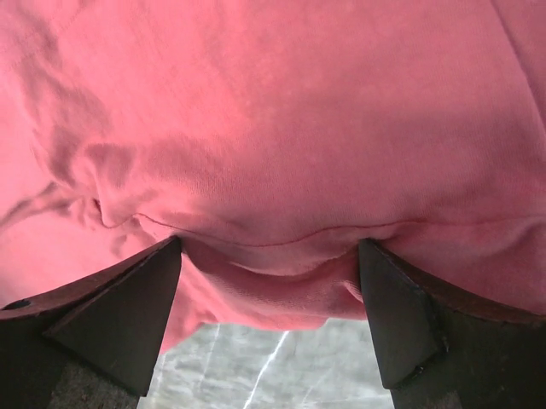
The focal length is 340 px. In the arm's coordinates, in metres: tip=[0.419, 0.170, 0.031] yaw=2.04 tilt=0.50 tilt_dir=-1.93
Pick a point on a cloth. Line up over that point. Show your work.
Cloth: pixel (275, 134)
Going straight down, the gripper lands at: (268, 244)
Gap right in the image ≈ 0.001 m
Gap up in the image ≈ 0.048 m
Image right, in the arm's axes = (cos(yaw), sin(yaw)) = (cos(2.04), sin(2.04)) = (-0.452, 0.892)
Image up, in the arm's axes = (-sin(yaw), cos(yaw)) = (-0.892, -0.452)
Move = gap right × image right + gap up × image up = 0.001 × (-0.452, 0.892) + 0.048 × (-0.892, -0.452) = (-0.043, -0.021) m
New position = tip + move = (0.419, 0.170) + (-0.043, -0.021) = (0.376, 0.149) m
Distance to move = √((-0.043)² + (-0.021)²) = 0.048 m
Lined up to begin with (within 0.02 m)? 0.048 ≥ 0.02, so no
